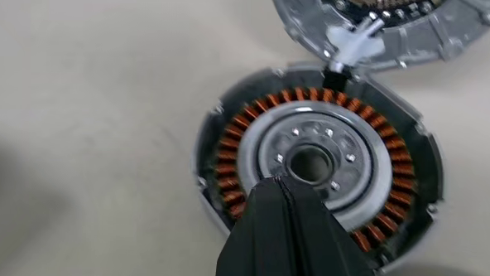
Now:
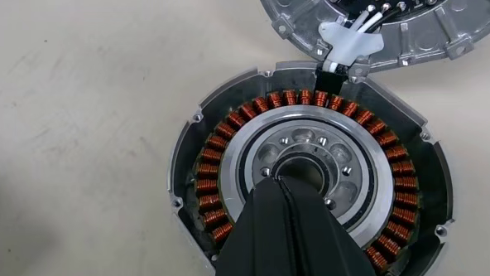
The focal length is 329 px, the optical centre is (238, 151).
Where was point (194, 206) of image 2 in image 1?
[214, 186]
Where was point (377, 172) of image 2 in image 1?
[377, 160]
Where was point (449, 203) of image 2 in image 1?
[439, 185]
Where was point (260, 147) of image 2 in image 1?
[273, 137]
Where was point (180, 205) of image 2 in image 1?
[202, 184]
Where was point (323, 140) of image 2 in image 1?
[329, 131]
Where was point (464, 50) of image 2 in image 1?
[455, 54]
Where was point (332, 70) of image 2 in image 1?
[338, 69]
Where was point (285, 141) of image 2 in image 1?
[295, 132]
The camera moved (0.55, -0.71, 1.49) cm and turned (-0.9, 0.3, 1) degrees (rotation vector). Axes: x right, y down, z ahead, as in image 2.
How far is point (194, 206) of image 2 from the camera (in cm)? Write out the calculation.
Match in image 1: (214, 186)
Lens distortion: small
With the camera's turn undone = (214, 186) rotated by (0.9, -0.3, -1) degrees = (213, 181)
Shift in y = 181 − 206 = -25 px
Pixels from centre = 181 − 151 = 30 px
Depth = (focal length × move down − pixels from centre × move ahead) ÷ shift = (329 × (-0.71) − 30 × 1.49) ÷ (-25) = (-233.59 − 44.7) ÷ (-25) = -278.29 ÷ (-25) = 11.1 cm
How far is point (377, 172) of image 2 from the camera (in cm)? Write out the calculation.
Match in image 1: (377, 160)
Lens distortion: small
With the camera's turn undone = (377, 160) rotated by (0.9, -0.3, -1) degrees = (375, 152)
Shift in y = 152 − 172 = -20 px
Pixels from centre = 152 − 151 = 1 px
Depth = (focal length × move down − pixels from centre × move ahead) ÷ shift = (329 × (-0.71) − 1 × 1.49) ÷ (-20) = (-233.59 − 1.49) ÷ (-20) = -235.08 ÷ (-20) = 11.8 cm
